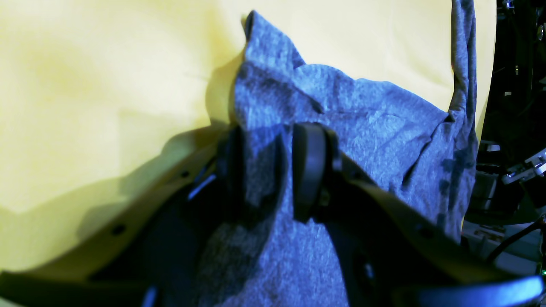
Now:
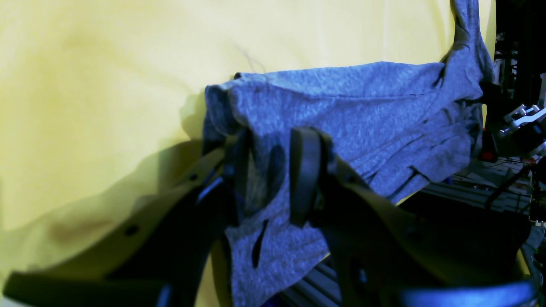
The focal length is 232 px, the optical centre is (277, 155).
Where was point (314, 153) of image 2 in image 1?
moved
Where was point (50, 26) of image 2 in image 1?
out of view
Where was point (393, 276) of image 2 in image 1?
on the gripper
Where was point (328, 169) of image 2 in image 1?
on the gripper
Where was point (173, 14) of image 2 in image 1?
out of view
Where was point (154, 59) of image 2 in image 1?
out of view
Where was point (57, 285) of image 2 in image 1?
on the gripper
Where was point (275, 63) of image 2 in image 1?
out of view
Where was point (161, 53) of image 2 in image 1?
out of view
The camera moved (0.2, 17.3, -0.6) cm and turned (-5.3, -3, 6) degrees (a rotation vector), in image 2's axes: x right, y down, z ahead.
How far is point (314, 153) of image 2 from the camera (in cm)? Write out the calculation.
Same point in image 1: it moved, so can't triangulate
Estimated depth ≈ 9.1 cm
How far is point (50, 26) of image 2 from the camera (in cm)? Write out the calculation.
Same point in image 1: out of view, so can't triangulate
Estimated depth ≈ 8.9 cm
